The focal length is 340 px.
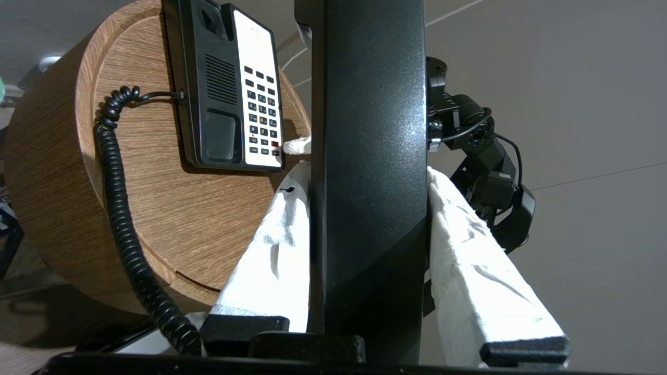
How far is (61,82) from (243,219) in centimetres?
23.6

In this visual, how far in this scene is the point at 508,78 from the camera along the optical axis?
857 mm

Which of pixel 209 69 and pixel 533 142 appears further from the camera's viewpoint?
pixel 533 142

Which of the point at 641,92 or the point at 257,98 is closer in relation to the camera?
the point at 257,98

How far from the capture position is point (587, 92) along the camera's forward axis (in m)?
0.787

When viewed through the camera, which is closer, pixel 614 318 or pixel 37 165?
pixel 37 165

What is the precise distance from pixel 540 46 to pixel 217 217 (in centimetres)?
87.0

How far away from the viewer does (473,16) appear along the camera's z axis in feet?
2.865

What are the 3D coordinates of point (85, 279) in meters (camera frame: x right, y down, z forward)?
(-0.264, 0.088, 0.348)

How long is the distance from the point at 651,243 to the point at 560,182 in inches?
9.13

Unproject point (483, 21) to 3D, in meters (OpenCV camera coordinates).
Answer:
(0.390, -0.461, 0.864)

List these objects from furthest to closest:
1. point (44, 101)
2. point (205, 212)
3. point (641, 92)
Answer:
point (641, 92)
point (205, 212)
point (44, 101)

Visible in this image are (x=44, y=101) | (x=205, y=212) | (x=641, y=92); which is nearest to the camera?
(x=44, y=101)

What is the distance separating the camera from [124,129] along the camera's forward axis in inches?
12.93

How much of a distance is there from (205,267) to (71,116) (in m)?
0.192

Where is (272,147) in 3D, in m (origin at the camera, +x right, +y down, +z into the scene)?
(-0.087, -0.068, 0.463)

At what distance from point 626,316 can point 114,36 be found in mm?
1151

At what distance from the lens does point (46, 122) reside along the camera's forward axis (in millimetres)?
293

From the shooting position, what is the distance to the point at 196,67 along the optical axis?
361 mm

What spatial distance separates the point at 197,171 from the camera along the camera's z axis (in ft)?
1.297

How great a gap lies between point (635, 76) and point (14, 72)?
1.262 metres

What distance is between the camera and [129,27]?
35.7cm

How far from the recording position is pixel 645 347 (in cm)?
80.3
